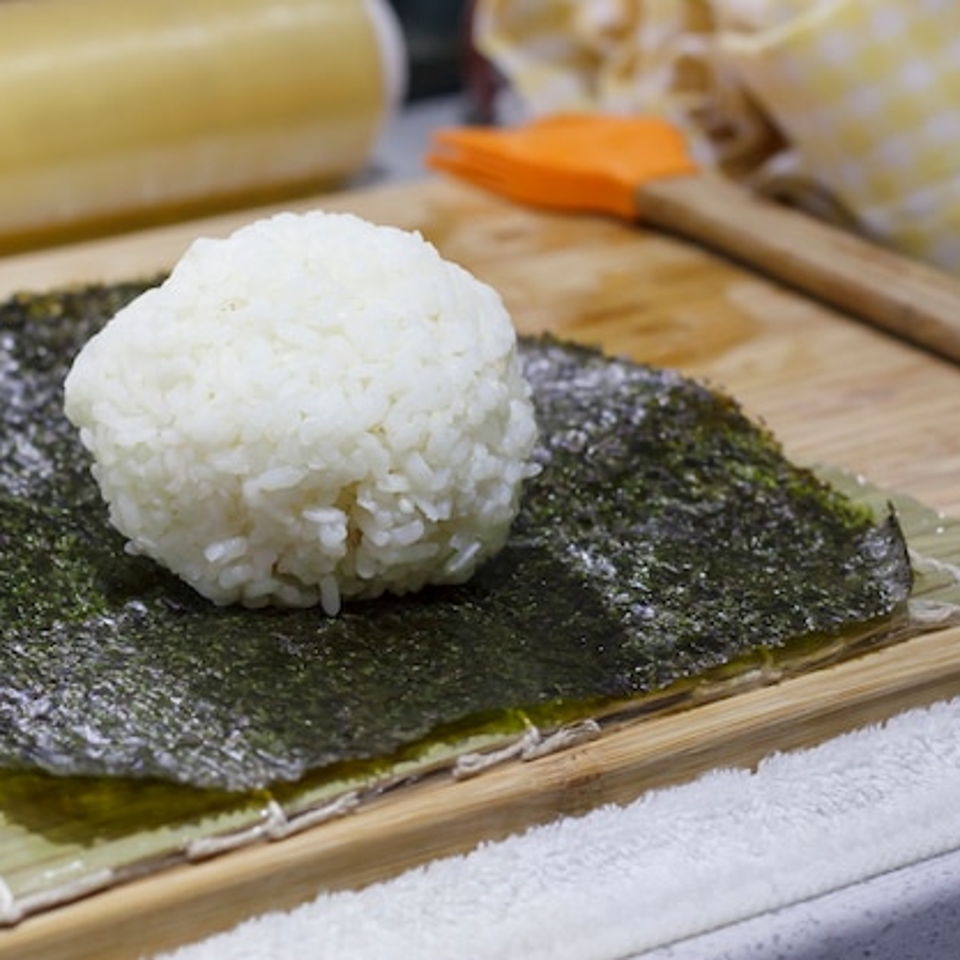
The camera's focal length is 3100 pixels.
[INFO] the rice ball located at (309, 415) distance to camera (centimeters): 57.7
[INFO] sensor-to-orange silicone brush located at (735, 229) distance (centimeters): 78.7
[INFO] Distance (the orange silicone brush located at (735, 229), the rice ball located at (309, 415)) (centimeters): 24.2
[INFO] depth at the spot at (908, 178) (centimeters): 80.3
